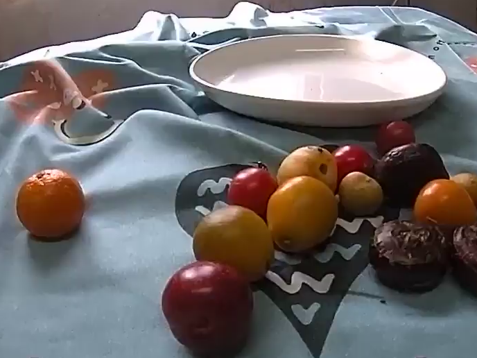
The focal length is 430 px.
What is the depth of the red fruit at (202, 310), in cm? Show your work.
True size ≈ 3.7 cm
Edges: (161, 308), (251, 314)
Size in the image = √((251 - 161)² + (314 - 308)²) = 90 px
Depth = focal length × true size / size in the image = 430 × 3.7 / 90 = 17.7 cm
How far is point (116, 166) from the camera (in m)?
0.317
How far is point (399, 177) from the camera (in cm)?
23.8
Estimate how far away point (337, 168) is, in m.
0.263
